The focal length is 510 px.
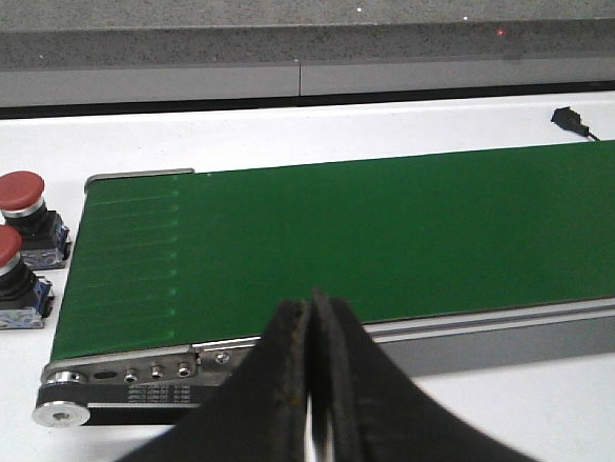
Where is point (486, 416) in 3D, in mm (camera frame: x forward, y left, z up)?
(339, -115, -119)

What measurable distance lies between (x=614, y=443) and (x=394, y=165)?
23.3 cm

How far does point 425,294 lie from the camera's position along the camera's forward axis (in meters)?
0.32

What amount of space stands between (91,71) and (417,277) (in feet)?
1.30

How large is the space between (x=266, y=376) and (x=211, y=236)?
27.1 cm

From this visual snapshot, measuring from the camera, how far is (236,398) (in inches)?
2.99

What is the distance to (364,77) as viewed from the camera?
1.861ft

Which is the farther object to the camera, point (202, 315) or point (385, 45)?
point (385, 45)

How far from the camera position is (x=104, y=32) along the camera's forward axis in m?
0.49

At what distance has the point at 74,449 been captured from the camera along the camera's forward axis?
316mm

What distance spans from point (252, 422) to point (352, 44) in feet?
1.68

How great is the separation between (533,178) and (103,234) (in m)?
0.32

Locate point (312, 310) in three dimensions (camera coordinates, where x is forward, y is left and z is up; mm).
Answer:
(120, -1, -18)

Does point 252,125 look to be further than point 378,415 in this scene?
Yes

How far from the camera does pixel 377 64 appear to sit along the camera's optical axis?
0.56 meters

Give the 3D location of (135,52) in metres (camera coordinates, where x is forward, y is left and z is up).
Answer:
(0.507, 0.170, 0.177)

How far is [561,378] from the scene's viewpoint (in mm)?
359

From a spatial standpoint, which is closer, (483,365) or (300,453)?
(300,453)

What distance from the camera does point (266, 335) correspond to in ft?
0.33

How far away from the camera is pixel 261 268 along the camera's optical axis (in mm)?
329

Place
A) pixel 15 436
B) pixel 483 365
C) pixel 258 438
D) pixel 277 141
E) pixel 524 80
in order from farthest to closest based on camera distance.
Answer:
1. pixel 524 80
2. pixel 277 141
3. pixel 483 365
4. pixel 15 436
5. pixel 258 438

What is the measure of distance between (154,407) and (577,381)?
0.28 m

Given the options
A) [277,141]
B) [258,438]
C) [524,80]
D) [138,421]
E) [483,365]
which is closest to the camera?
[258,438]
